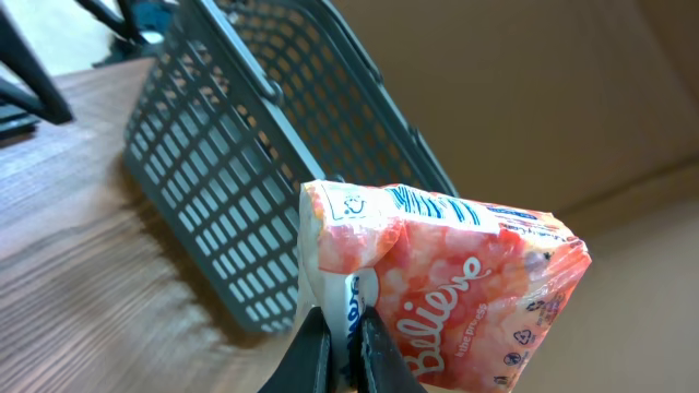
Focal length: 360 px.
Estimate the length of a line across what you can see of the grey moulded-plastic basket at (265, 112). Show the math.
Actual span: about 37.6 cm
Opposite edges: (163, 215), (373, 64)
Apparent span = sqrt((373 - 163)^2 + (215 - 64)^2) = 259 px
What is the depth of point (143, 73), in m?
0.567
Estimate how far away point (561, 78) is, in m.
0.607
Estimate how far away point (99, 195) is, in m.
0.428
